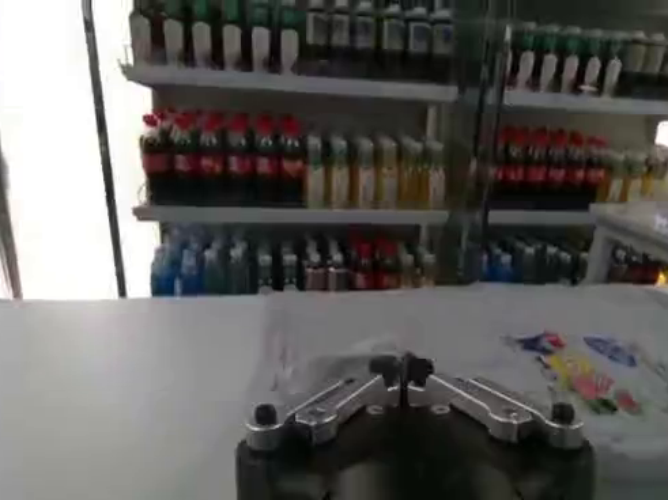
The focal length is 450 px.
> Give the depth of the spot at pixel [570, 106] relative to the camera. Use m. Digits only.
1.303
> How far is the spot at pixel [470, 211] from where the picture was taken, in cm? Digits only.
124.7
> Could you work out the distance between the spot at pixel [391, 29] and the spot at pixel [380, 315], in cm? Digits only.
98.5
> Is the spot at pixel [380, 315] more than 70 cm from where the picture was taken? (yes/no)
No.
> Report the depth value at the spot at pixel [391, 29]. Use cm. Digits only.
122.5
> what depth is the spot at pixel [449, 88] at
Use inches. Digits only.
50.0
